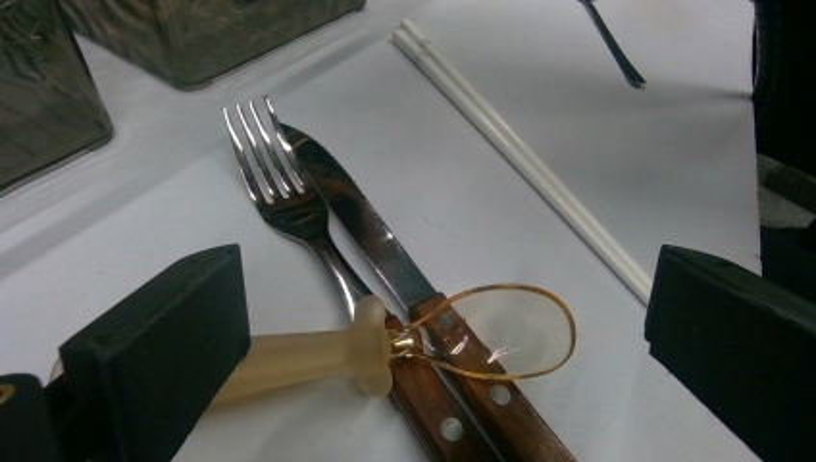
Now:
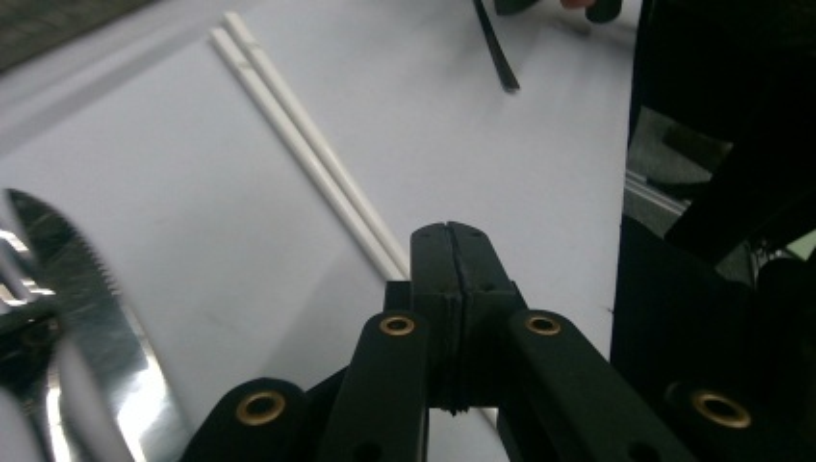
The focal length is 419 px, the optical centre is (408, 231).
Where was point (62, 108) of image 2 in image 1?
[300, 76]
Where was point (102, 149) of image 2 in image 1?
[330, 103]
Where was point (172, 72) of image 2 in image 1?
[368, 57]
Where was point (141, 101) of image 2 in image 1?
[351, 74]
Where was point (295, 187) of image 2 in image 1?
[472, 139]
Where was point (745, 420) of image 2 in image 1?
on the gripper
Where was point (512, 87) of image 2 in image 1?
[638, 81]
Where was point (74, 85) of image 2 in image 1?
[305, 62]
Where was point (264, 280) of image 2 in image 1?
[459, 198]
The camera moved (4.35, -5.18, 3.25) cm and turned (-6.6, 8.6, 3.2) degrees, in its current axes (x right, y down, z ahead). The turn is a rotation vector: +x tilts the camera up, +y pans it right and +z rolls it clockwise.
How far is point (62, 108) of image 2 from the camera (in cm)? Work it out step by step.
Same point in image 1: (300, 76)
Lens distortion: small
Corrected for the turn = (300, 76) rotated by (6.6, -8.6, -3.2) degrees = (211, 17)
Parallax in x = 211 - 62 = 149 px
Pixels from centre = 211 - 408 = -197 px
Depth = (focal length * move right - pixels from centre * move ahead) / parallax = (419 * 4.35 - (-197) * 3.25) / 149 = (1822.65 - (-640.25)) / 149 = 2462.9 / 149 = 16.5 cm
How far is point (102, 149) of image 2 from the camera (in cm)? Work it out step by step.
Same point in image 1: (330, 103)
Lens distortion: small
Corrected for the turn = (330, 103) rotated by (6.6, -8.6, -3.2) degrees = (248, 48)
Parallax in x = 248 - 102 = 146 px
Pixels from centre = 248 - 408 = -160 px
Depth = (focal length * move right - pixels from centre * move ahead) / parallax = (419 * 4.35 - (-160) * 3.25) / 146 = (1822.65 - (-520)) / 146 = 2342.65 / 146 = 16.0 cm
